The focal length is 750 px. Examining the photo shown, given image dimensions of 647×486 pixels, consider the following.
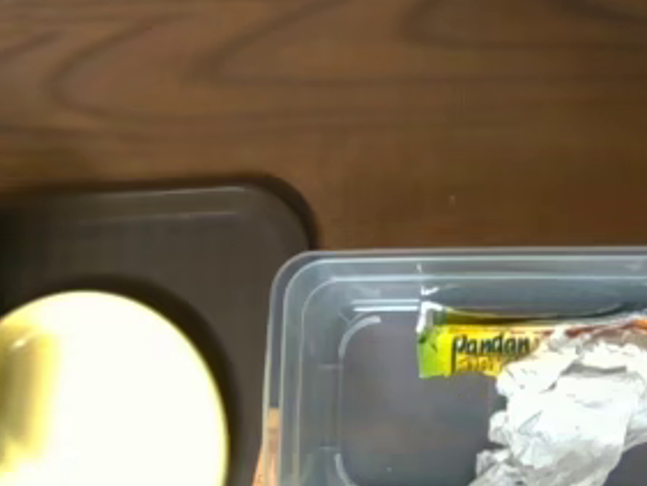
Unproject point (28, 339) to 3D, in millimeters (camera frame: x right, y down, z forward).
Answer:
(-187, 62, 465)

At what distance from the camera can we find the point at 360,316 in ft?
1.40

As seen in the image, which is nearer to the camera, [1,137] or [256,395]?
[256,395]

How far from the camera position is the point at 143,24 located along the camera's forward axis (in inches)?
19.94

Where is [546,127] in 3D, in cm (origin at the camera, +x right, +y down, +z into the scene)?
(12.9, -6.6, 44.3)

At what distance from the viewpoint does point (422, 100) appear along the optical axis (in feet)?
1.51

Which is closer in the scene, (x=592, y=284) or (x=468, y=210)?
(x=592, y=284)

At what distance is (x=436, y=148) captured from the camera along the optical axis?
0.45 meters

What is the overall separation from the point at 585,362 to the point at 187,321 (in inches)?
8.90

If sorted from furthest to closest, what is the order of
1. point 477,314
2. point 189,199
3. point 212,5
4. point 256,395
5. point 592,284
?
point 212,5, point 189,199, point 256,395, point 477,314, point 592,284

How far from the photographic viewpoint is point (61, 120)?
499mm

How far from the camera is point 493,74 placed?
45.6 cm

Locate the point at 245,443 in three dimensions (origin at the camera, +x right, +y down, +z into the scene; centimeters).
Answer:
(-4.5, 11.7, 42.6)

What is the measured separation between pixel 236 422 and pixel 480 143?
0.712 ft

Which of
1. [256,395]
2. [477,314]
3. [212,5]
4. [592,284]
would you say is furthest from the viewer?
[212,5]

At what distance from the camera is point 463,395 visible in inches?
15.97

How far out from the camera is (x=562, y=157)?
437mm

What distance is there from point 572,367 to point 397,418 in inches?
3.80

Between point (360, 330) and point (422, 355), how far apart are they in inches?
1.59

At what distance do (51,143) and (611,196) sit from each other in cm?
35.1

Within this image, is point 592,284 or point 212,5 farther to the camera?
point 212,5

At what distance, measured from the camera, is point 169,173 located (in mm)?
476

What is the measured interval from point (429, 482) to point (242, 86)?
26.7 cm
